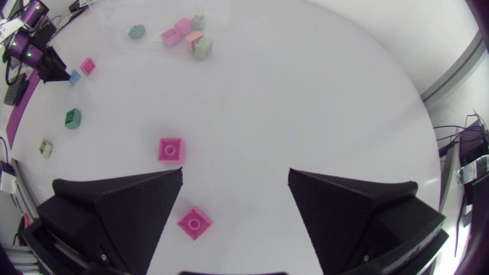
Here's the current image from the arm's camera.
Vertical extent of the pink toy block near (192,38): 3 cm
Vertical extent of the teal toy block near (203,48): 3 cm
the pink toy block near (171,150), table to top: 2 cm
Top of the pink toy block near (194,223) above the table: 2 cm
